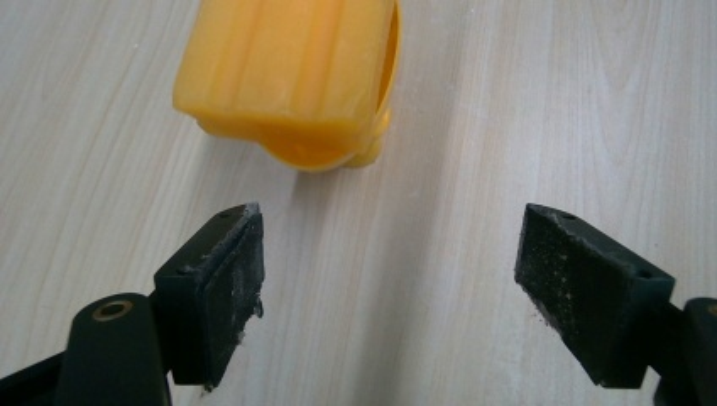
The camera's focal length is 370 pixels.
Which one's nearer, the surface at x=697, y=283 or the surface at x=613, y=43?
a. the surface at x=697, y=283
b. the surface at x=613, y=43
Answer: a
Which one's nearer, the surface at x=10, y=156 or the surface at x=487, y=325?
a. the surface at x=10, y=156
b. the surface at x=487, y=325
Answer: b
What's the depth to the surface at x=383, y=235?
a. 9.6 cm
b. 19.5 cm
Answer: b
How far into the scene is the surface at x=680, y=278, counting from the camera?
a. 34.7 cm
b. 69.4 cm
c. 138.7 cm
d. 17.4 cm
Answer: d
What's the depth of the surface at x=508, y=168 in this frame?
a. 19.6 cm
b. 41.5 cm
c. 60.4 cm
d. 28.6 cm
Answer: a
